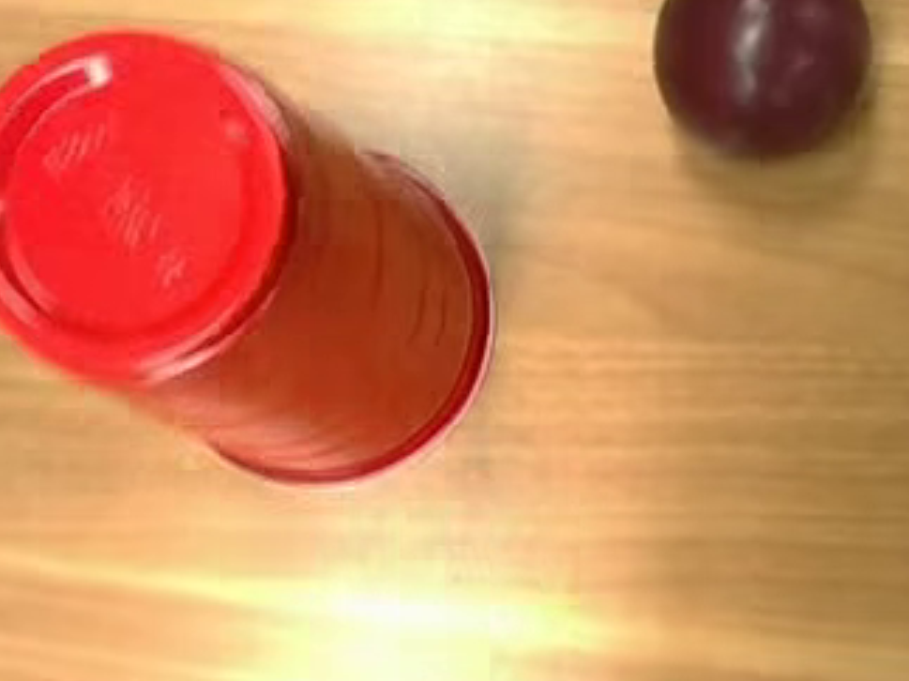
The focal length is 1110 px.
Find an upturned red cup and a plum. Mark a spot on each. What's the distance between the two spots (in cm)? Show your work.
Upturned red cup: pixel (218, 260), depth ~ 19.1 cm
Plum: pixel (764, 49), depth ~ 25.6 cm
Gap across the image ~ 12.2 cm
Depth gap = 25.6 - 19.1 = 6.5 cm
Distance = sqrt(gap across the image**2 + depth gap**2) = sqrt(12.2**2 + 6.5**2) = 13.8 cm
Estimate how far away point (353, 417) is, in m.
0.258
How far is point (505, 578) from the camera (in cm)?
29.7
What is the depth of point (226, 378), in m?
0.204
